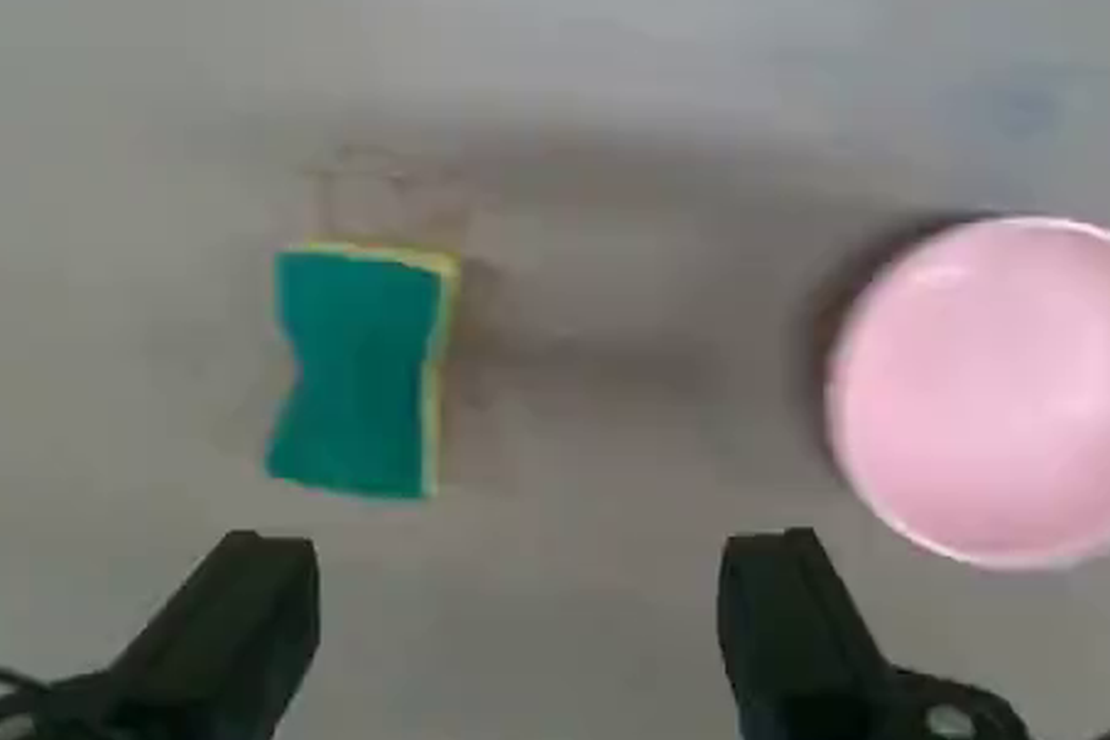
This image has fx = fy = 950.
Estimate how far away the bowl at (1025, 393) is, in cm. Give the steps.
Actual size ≈ 13.5 cm
Edges: (1025, 216), (1025, 569)
Apparent size = 569 − 216 = 353 px
Depth = focal length × actual size ÷ apparent size = 950 × 13.5 ÷ 353 = 36.3 cm
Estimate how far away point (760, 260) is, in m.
0.397
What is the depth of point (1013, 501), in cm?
37.9
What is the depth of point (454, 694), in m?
0.452
